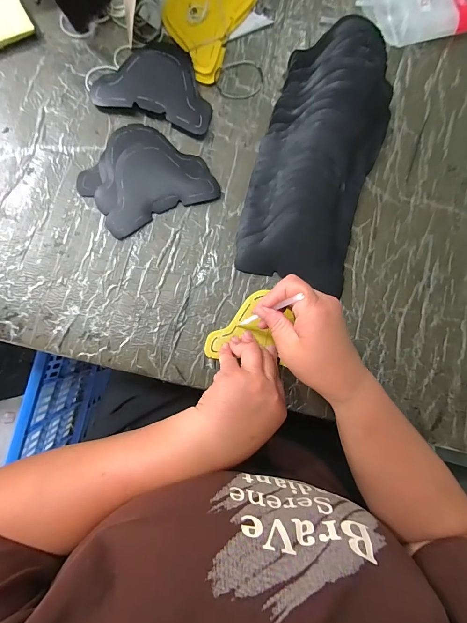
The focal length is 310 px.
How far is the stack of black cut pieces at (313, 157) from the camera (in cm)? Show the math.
Edges: (356, 14), (283, 276)
Real span ≈ 33.1 cm
Apparent span = √((356 - 283)² + (276 - 14)²) = 272 px
Depth = focal length × real span / apparent span = 310 × 33.1 / 272 = 37.7 cm
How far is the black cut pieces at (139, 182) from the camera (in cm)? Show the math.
Edges: (96, 208), (205, 163)
Real span ≈ 13.9 cm
Apparent span = √((205 - 96)² + (208 - 163)²) = 118 px
Depth = focal length × real span / apparent span = 310 × 13.9 / 118 = 36.5 cm
